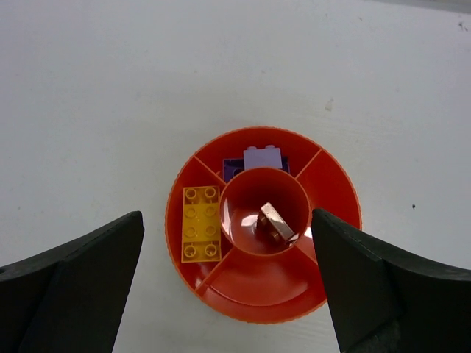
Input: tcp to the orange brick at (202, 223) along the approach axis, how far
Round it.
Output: About 4 cm, forward only.
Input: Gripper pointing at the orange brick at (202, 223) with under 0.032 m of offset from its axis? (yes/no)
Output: no
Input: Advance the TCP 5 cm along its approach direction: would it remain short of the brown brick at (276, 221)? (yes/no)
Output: no
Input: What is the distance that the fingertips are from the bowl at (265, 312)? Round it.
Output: Around 11 cm, I'd say.
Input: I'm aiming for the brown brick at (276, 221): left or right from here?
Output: Right.
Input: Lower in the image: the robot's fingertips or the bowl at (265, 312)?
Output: In the image, the bowl at (265, 312) appears lower than the robot's fingertips.
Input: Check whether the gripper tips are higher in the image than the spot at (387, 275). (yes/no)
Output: Yes.
